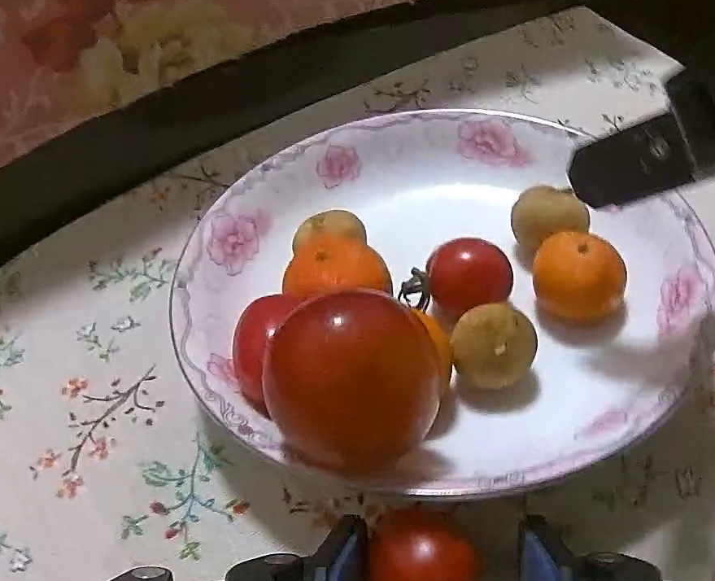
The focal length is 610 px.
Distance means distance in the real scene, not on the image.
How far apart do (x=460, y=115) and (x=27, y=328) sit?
0.216 m

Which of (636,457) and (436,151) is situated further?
(436,151)

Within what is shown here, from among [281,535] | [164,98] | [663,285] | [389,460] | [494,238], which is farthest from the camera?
[164,98]

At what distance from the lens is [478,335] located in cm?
17.5

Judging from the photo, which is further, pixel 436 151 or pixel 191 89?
pixel 191 89

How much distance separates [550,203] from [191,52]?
0.609 feet

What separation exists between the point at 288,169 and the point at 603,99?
19.5 centimetres

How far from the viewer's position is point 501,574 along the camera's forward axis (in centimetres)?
14.9

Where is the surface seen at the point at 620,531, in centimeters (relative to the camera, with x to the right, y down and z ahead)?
(7.4, 6.8, 15.2)

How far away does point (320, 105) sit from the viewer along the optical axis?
320mm

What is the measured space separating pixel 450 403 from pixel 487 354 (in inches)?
0.85

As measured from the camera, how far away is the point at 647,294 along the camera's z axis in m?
0.196

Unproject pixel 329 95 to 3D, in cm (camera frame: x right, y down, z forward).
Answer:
(-1.7, -10.8, 32.5)

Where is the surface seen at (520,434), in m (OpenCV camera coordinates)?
(0.048, 0.042, 0.172)

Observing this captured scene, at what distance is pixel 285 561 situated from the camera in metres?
0.105

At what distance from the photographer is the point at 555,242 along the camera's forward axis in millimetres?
196

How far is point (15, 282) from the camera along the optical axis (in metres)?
0.271

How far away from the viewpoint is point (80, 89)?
0.262m

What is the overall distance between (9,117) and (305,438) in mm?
232

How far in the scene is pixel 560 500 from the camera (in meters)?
0.162

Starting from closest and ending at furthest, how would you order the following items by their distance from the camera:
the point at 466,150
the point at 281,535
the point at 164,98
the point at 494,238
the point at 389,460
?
1. the point at 389,460
2. the point at 281,535
3. the point at 494,238
4. the point at 466,150
5. the point at 164,98

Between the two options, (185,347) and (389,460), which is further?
(185,347)

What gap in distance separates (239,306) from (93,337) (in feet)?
0.247
